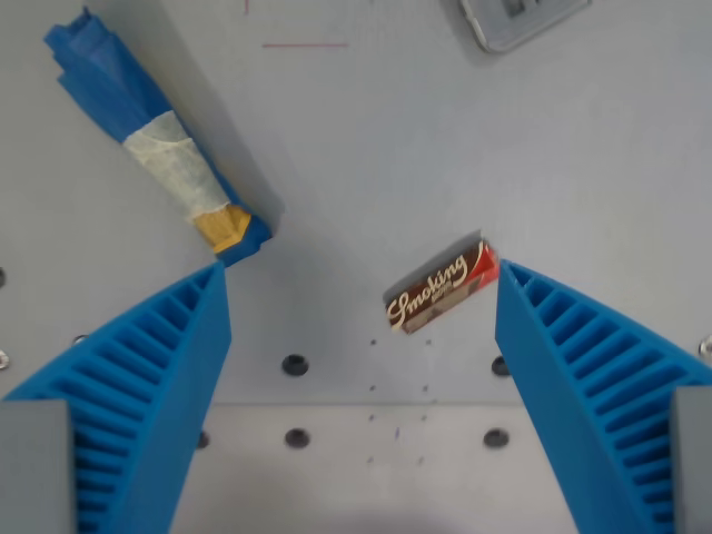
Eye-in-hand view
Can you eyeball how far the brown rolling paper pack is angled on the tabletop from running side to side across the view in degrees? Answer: 38 degrees
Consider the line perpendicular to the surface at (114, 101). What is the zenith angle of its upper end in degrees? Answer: 4 degrees
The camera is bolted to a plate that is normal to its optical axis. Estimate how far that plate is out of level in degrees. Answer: 25 degrees
